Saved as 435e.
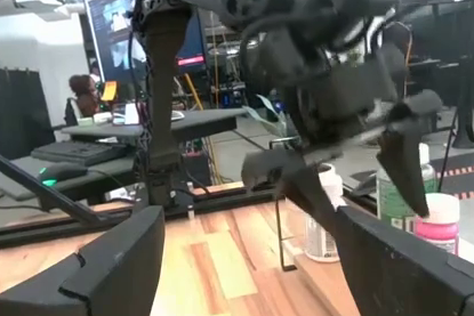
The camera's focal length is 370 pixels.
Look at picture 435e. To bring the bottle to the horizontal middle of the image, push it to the left.
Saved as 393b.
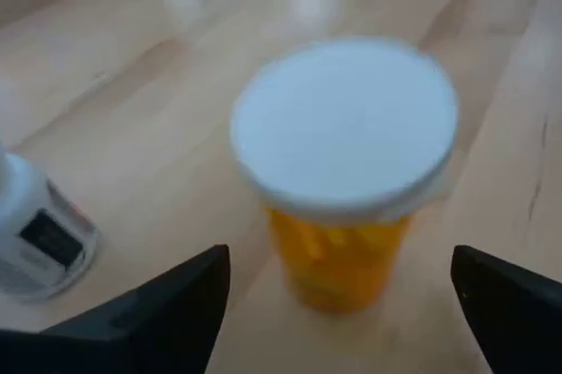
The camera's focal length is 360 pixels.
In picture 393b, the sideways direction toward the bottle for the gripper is left.
